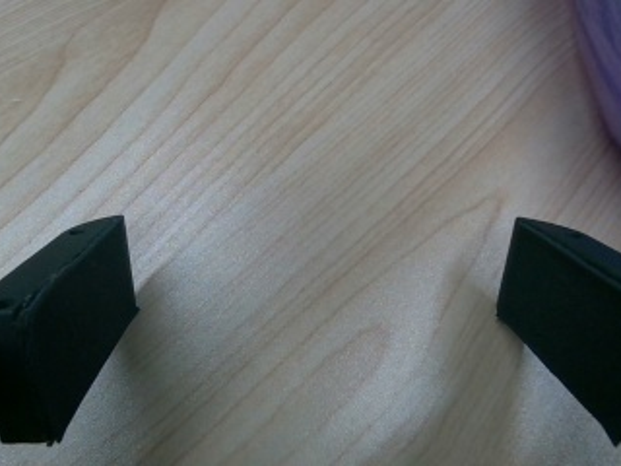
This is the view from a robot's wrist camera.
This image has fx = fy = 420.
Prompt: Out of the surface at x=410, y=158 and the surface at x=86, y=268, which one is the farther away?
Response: The surface at x=410, y=158

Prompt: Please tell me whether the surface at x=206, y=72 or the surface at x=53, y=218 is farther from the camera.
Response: The surface at x=206, y=72

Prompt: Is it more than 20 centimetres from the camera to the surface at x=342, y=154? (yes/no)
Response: No

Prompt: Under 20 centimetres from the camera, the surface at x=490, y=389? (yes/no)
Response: Yes

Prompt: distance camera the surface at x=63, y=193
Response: Around 10.9 centimetres

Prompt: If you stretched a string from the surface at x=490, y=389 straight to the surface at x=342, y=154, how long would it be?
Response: Around 6.9 centimetres

